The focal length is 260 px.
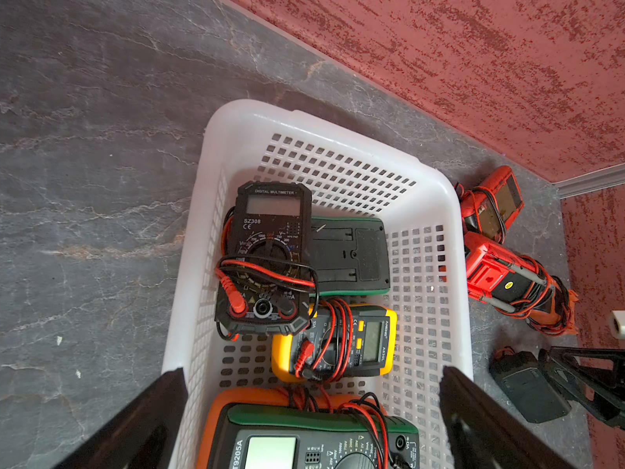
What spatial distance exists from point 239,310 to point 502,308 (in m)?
0.407

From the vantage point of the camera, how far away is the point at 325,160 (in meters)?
0.246

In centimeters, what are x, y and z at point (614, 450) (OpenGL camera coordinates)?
(61.3, -41.1, -54.1)

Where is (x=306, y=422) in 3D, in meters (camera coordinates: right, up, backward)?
(-0.005, -0.132, -0.198)

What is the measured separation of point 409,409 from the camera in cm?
28.0

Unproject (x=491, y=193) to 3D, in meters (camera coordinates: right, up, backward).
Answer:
(0.285, 0.061, -0.423)

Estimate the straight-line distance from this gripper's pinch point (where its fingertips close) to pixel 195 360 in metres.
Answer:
0.110

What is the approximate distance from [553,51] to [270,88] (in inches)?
15.46

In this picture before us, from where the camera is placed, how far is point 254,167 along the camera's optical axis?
0.247 meters

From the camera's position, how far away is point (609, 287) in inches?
23.29

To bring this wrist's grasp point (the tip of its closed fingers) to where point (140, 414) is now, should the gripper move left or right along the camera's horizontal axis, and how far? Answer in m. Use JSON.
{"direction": "left", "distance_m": 0.046}

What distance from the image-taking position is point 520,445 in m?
0.063

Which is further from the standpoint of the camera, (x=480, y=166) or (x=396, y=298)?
(x=480, y=166)

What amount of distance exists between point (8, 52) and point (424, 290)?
434 millimetres

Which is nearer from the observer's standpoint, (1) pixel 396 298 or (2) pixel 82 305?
(2) pixel 82 305

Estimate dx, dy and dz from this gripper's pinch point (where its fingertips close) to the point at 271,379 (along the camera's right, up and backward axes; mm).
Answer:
(-41, -87, -171)

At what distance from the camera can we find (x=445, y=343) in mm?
270

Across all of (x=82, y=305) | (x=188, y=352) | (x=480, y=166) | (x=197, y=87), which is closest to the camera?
(x=188, y=352)

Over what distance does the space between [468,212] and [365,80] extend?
245 millimetres

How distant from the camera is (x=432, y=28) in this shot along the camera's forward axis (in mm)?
352

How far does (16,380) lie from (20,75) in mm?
228

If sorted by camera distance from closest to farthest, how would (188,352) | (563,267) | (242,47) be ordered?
(188,352) → (242,47) → (563,267)

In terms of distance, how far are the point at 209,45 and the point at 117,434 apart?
0.348 metres

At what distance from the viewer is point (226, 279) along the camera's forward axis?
0.183 meters

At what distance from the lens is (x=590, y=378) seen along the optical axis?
33.5 cm

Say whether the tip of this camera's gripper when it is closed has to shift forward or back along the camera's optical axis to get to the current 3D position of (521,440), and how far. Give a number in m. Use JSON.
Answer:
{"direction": "back", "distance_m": 0.031}

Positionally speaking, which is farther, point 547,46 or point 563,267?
point 563,267
